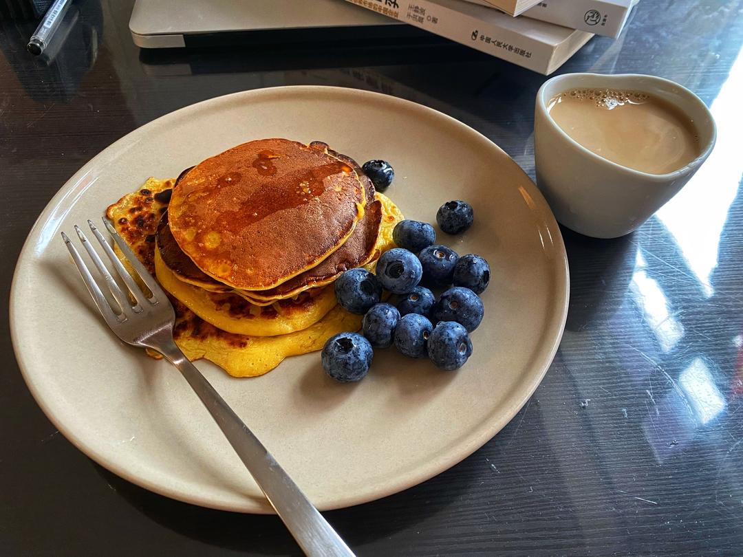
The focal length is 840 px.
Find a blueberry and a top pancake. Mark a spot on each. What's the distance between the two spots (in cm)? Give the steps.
Blueberry: pixel (347, 356), depth ≈ 34.6 cm
Top pancake: pixel (265, 212), depth ≈ 38.1 cm
Difference across the image ≈ 7.4 cm
Depth difference = 38.1 - 34.6 = 3.5 cm
Distance = sqrt(difference across the image^2 + depth difference^2) = sqrt(7.4^2 + 3.5^2) = 8.2 cm
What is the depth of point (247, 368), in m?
0.360
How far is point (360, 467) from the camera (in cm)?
32.6
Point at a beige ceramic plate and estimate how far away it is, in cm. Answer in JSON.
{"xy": [296, 395], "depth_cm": 35.3}
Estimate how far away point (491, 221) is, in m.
0.411
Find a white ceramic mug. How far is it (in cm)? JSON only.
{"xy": [604, 179], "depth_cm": 38.4}
